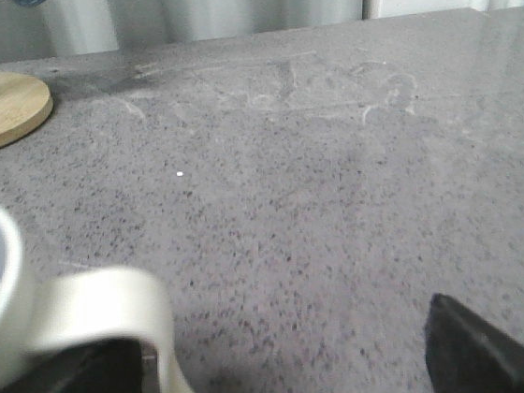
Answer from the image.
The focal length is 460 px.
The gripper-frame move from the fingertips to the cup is 2.0 inches to the left, 0.7 inches up and 0.8 inches back.
